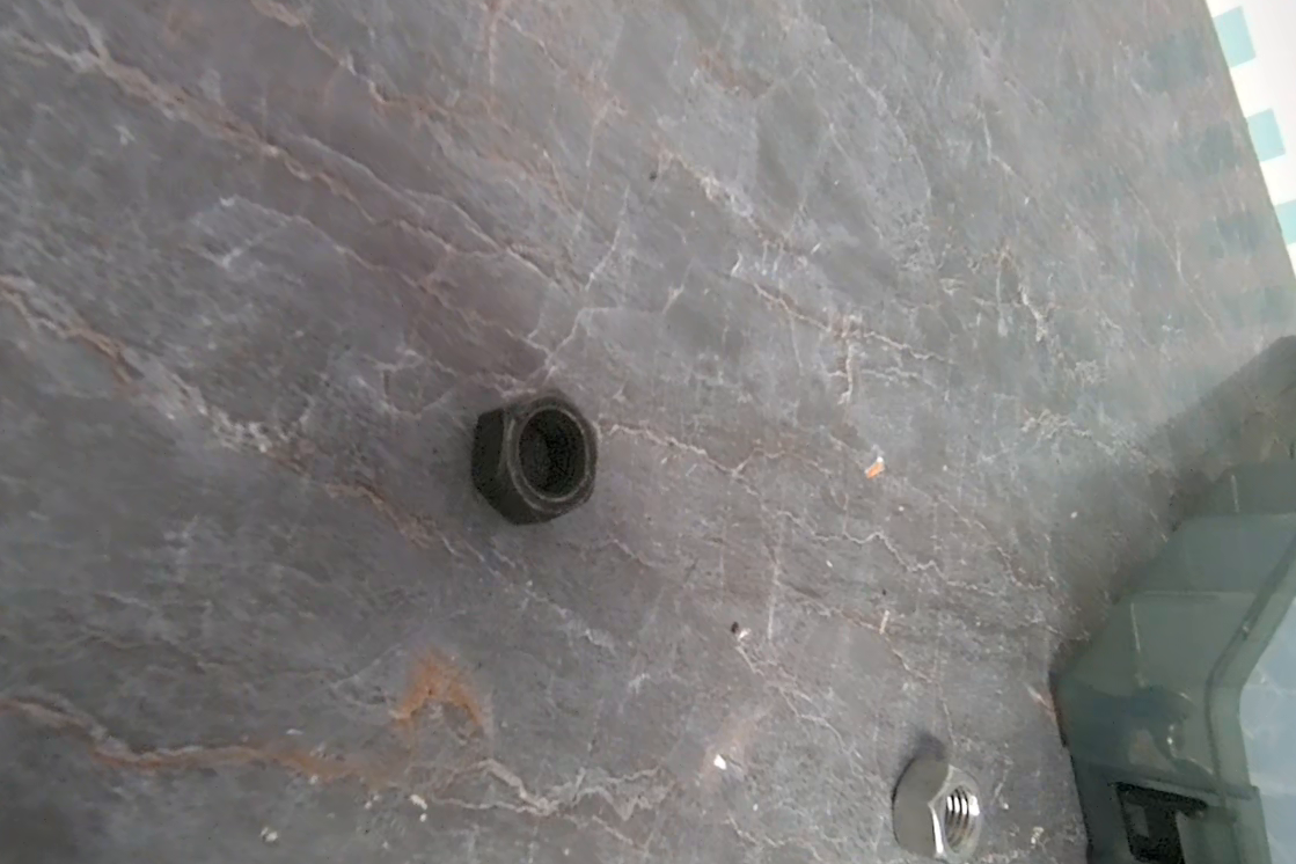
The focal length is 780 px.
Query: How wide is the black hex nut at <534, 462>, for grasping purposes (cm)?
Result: about 2.4 cm
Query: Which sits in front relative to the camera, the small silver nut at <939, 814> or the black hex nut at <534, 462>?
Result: the black hex nut
